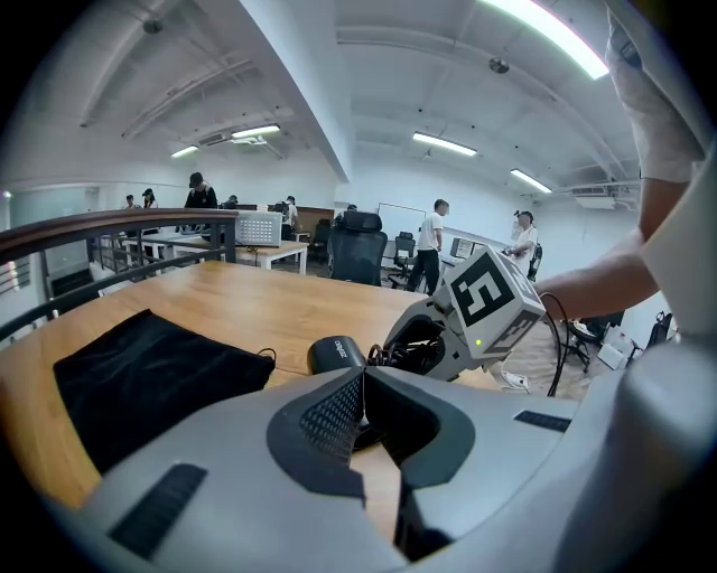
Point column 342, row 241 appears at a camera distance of one hundred forty-one centimetres.
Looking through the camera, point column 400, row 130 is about two hundred seventy-three centimetres away.
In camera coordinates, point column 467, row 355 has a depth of fifteen centimetres.
